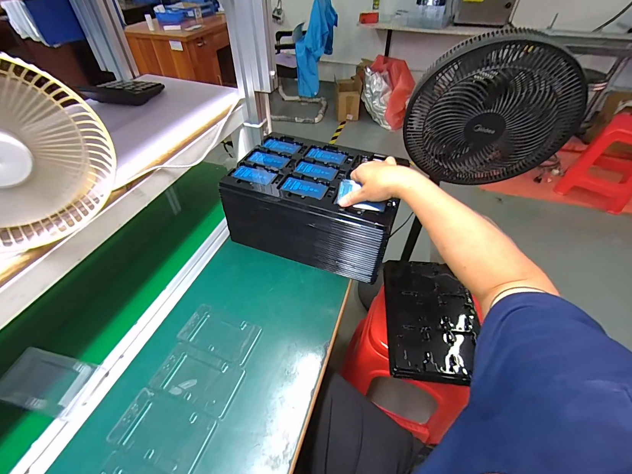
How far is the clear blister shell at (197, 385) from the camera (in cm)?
45.8
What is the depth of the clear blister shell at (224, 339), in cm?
50.8
